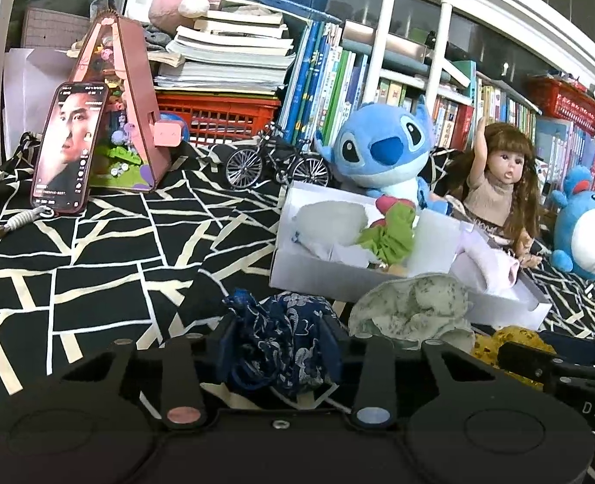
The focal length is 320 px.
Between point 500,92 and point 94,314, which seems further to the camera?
point 500,92

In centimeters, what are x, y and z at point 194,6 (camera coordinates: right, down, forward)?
(-16.2, -38.5, 40.3)

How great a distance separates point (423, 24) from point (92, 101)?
80.1 centimetres

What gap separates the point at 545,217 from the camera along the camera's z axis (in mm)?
584

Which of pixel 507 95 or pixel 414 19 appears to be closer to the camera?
pixel 507 95

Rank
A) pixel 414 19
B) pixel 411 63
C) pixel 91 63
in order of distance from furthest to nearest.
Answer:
pixel 414 19 > pixel 411 63 > pixel 91 63

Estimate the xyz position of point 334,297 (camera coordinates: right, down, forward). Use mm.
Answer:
(31, 46, 266)

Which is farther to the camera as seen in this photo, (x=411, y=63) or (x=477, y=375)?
(x=411, y=63)

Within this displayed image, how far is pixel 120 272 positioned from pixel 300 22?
0.501 m

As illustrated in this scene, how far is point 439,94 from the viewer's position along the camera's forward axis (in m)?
0.527

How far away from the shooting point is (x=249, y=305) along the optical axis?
14.5 cm

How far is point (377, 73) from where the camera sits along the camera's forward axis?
49.1cm

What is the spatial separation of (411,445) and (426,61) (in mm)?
647

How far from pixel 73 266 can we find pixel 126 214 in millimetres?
117

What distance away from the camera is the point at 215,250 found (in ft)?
0.963

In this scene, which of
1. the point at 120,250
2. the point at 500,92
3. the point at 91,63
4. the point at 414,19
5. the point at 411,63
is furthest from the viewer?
the point at 414,19

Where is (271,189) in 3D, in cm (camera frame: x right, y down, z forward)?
(-4.0, -8.4, 51.1)

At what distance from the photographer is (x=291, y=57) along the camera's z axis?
45.1cm

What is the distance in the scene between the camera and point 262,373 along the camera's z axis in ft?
0.428

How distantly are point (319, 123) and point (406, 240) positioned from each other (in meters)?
0.302

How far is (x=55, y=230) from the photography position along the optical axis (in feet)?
0.853

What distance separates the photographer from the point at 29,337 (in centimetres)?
14.5

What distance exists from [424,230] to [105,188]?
410 mm
